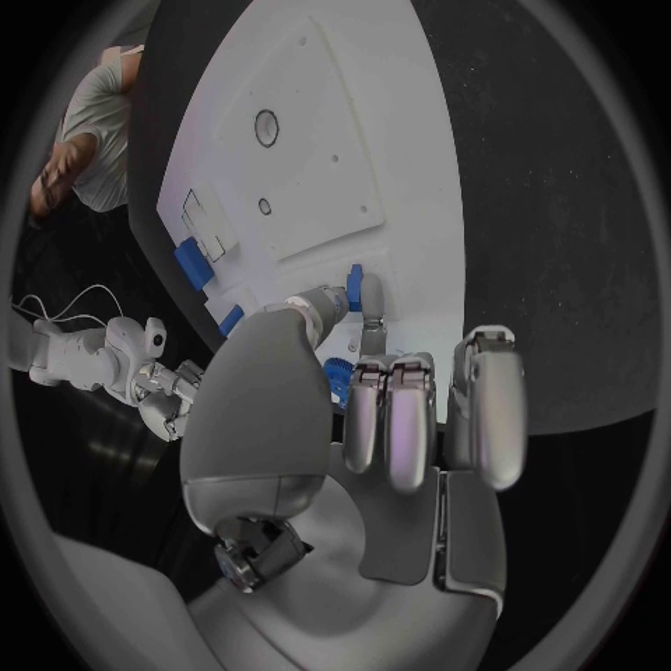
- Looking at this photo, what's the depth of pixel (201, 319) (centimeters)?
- I'd estimate 40.3 centimetres.
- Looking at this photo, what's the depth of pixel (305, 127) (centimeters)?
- I'd estimate 8.8 centimetres.
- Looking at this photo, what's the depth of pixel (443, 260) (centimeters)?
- I'd estimate 11.3 centimetres.
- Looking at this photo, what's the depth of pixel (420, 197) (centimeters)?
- I'd estimate 9.6 centimetres.
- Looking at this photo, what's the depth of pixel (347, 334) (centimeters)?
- I'd estimate 19.2 centimetres.
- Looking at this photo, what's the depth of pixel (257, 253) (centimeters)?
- I'd estimate 17.9 centimetres.
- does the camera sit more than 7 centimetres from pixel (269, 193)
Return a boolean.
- True
